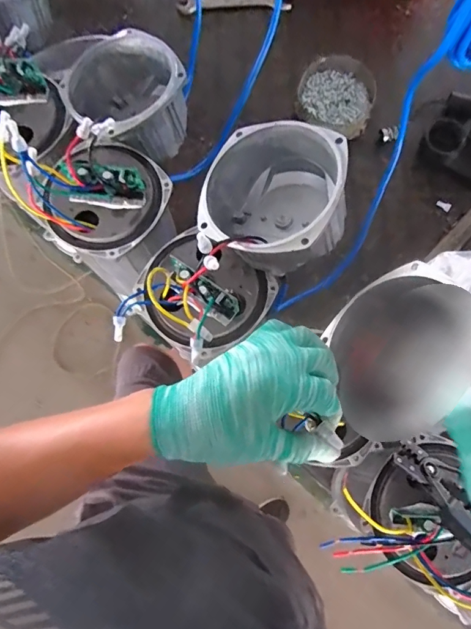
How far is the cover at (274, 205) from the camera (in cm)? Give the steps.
Endpoints: (275, 121), (275, 275)
Real span: about 15.5 cm
Span in the image = 275 - 121 = 154 px
Focal length: about 400 px
Depth = focal length * real span / span in the image = 400 * 15.5 / 154 = 40.3 cm
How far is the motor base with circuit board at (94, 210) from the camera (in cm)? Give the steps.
Endpoints: (134, 148), (71, 250)
Real span: about 12.9 cm
Span in the image = sqrt((134 - 71)^2 + (250 - 148)^2) = 120 px
Depth = focal length * real span / span in the image = 400 * 12.9 / 120 = 43.0 cm
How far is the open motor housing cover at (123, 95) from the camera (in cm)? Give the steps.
Endpoints: (63, 77), (185, 139)
Real span: about 16.5 cm
Span in the image = sqrt((185 - 63)^2 + (139 - 77)^2) = 137 px
Depth = focal length * real span / span in the image = 400 * 16.5 / 137 = 48.2 cm
